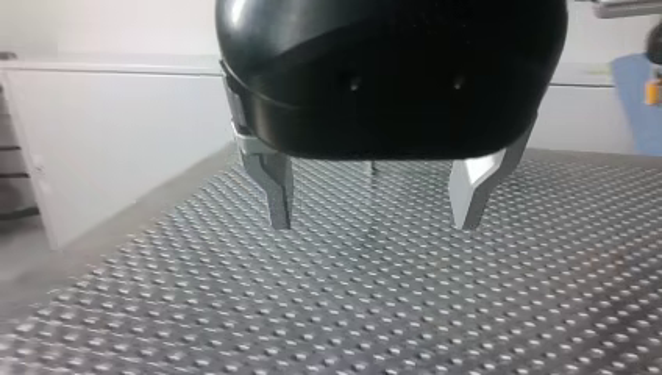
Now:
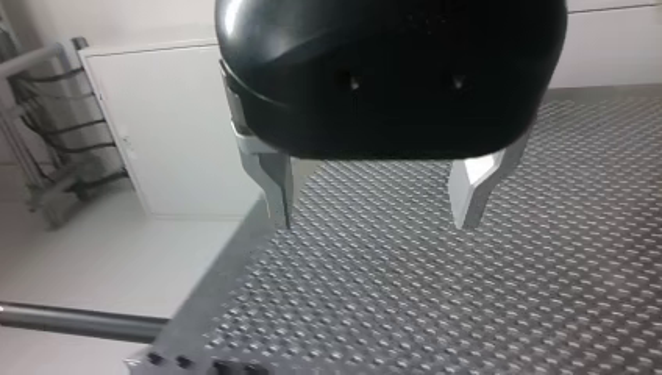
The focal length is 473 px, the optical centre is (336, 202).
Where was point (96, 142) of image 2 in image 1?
[9, 171]
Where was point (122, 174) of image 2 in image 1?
[35, 210]
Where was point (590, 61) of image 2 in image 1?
[550, 132]
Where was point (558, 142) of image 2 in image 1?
[502, 195]
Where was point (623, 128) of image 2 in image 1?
[584, 187]
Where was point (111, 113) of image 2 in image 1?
[28, 138]
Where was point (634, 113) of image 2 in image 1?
[597, 173]
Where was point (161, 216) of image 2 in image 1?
hidden
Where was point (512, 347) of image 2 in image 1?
out of view
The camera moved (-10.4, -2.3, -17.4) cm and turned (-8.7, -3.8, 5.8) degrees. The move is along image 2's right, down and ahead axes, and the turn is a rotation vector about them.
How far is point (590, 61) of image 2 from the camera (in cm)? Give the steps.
Same point in image 1: (550, 132)
Lens distortion: small
Without the rotation = (550, 132) rotated by (8.7, 3.8, -5.8) degrees = (586, 28)
Disparity in y = 28 − 61 = -33 px
Pixels from centre = 28 − 202 = -174 px
Depth = (focal length × move down − pixels from centre × move ahead) ÷ disparity = (473 × (-2.3) − (-174) × (-17.4)) ÷ (-33) = (-1087.9 − 3027.6) ÷ (-33) = -4115.5 ÷ (-33) = 124.7 cm
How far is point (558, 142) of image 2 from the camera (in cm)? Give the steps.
Same point in image 1: (502, 195)
Lens distortion: small
Without the rotation = (502, 195) rotated by (8.7, 3.8, -5.8) degrees = (536, 102)
Disparity in y = 102 − 142 = -40 px
Pixels from centre = 102 − 202 = -100 px
Depth = (focal length × move down − pixels from centre × move ahead) ÷ disparity = (473 × (-2.3) − (-100) × (-17.4)) ÷ (-40) = (-1087.9 − 1740) ÷ (-40) = -2827.9 ÷ (-40) = 70.7 cm
